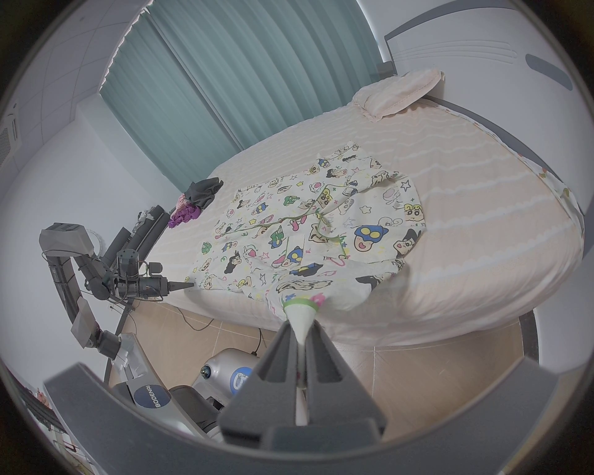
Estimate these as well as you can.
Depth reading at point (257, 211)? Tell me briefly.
Depth: 48.6 cm.
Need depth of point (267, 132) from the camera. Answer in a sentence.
The depth is 155.0 cm.
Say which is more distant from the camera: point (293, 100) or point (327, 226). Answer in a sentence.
Point (293, 100) is further away.
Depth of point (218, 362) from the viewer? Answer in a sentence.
Its depth is about 40.0 cm.
